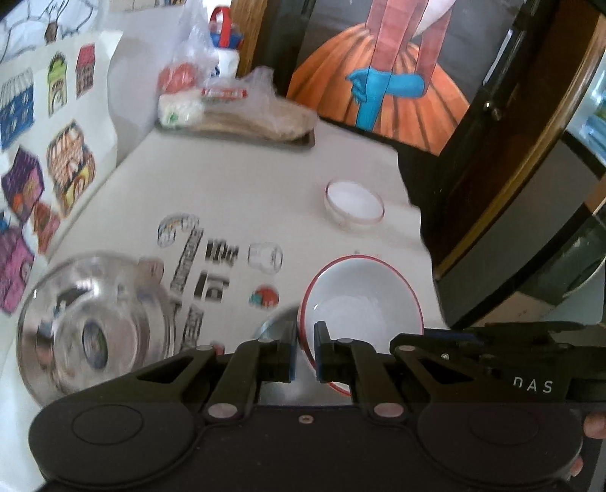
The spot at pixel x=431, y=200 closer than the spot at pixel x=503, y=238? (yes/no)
no
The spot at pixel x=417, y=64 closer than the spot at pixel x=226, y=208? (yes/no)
no
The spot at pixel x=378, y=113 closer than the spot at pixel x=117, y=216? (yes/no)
no
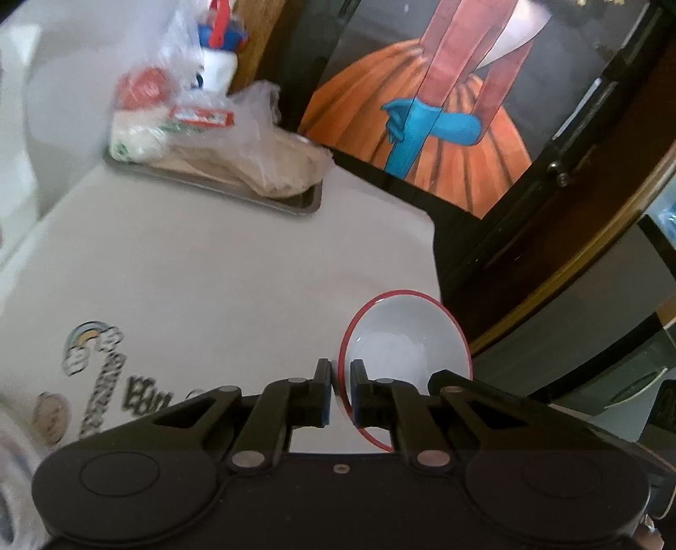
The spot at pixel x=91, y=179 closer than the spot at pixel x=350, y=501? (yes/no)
no
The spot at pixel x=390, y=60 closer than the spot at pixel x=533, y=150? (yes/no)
yes
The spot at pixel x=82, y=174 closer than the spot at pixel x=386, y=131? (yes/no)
yes
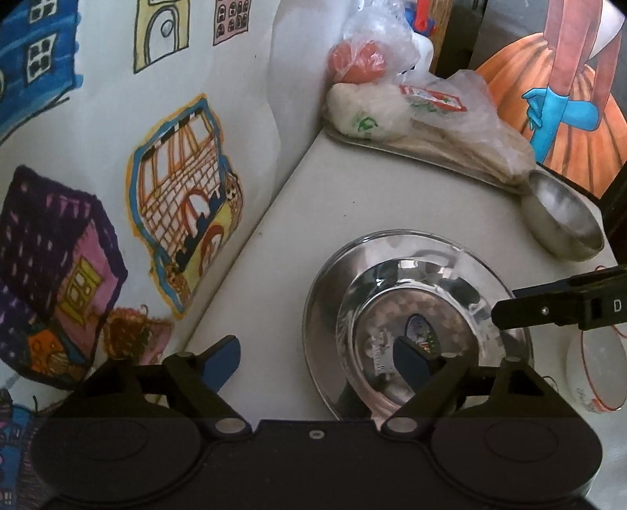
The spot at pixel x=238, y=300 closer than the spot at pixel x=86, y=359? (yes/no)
no
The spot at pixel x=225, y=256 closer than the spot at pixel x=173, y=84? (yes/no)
no
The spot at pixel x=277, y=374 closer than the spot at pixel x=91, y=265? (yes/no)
no
